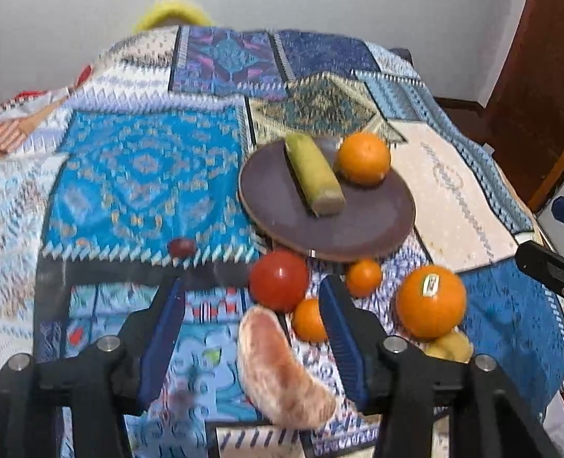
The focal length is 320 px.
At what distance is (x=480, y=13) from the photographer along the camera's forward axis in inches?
52.79

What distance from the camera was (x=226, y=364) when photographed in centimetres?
22.7

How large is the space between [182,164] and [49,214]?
0.158 metres

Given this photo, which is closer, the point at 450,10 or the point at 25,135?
the point at 25,135

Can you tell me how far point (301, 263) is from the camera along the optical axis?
0.834ft

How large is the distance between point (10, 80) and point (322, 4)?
4.925 ft

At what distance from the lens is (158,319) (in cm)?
8.6

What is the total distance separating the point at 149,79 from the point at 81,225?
0.299 m

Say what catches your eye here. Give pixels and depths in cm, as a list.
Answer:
- pinkish oblong fruit (284, 376): 21.0 cm
- small dark fruit (180, 248): 27.5 cm
- tomato (279, 287): 24.2 cm

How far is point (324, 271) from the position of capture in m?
0.295

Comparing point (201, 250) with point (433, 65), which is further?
point (433, 65)

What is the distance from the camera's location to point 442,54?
1551mm

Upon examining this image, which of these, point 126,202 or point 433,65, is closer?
point 126,202

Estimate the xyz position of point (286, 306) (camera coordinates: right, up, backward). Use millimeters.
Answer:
(4, -61, -248)

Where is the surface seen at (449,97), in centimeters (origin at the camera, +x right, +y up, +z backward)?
(117.5, 86.5, -184.3)

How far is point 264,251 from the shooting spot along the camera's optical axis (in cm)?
29.4

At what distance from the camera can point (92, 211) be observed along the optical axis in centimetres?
27.0

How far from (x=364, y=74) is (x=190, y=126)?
369mm
